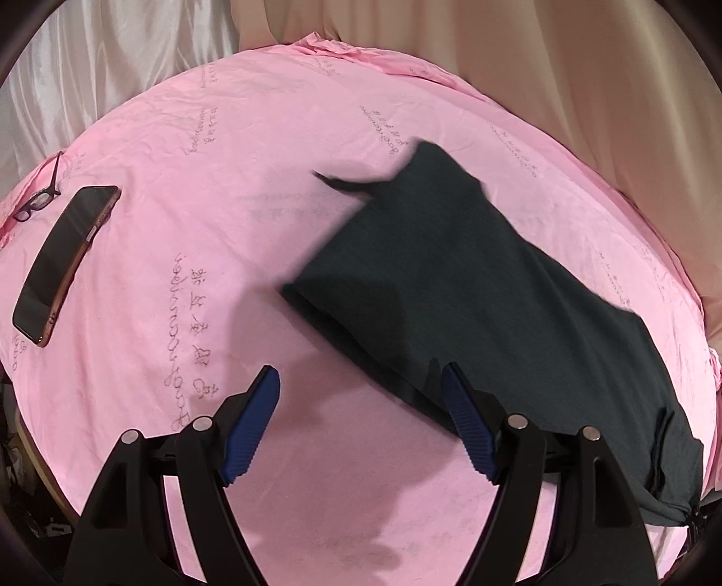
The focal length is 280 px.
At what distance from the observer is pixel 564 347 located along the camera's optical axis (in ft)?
0.545

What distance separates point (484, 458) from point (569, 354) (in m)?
0.157

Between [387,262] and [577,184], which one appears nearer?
[387,262]

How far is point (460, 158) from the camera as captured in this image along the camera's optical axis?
0.268 m

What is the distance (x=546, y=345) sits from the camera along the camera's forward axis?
16.5cm

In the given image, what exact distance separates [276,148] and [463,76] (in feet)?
1.176

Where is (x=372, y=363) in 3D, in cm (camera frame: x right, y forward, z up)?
(0.7, 14.9, -3.7)

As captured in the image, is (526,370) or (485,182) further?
(485,182)

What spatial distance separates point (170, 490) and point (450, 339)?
0.183m

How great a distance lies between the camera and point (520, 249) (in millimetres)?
196

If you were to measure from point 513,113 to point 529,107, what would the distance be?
35 mm

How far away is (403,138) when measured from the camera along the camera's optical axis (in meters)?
0.265

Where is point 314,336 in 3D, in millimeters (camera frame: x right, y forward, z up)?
(-25, 151, -22)

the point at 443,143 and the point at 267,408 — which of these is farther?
the point at 443,143

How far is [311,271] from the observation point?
6.47 inches

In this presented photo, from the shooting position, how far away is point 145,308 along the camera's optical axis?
136mm

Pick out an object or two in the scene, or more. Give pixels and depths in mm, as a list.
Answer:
- pink sheet [216,215]: 177 mm

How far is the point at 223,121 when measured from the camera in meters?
0.236
